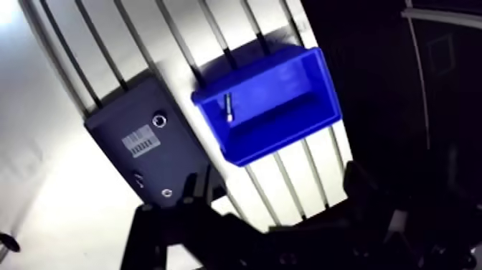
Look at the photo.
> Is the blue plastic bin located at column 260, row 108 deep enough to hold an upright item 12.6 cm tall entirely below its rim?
No.
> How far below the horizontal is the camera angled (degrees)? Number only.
65
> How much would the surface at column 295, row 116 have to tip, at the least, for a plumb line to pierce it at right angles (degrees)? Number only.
82
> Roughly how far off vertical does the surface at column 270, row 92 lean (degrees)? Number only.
88
